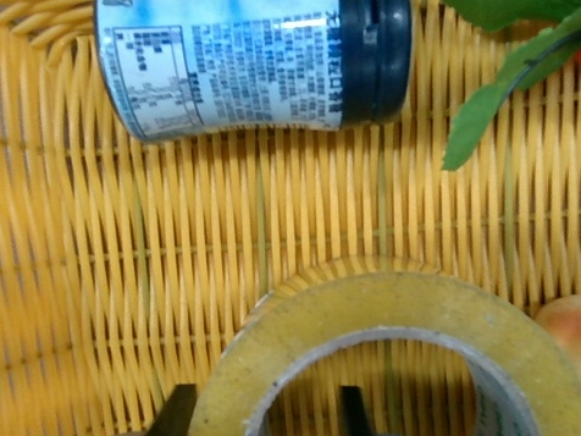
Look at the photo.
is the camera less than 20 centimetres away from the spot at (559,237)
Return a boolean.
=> True
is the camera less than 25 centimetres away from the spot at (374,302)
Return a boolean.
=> True
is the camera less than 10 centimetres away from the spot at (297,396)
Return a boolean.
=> False
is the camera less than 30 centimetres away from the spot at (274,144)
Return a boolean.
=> True
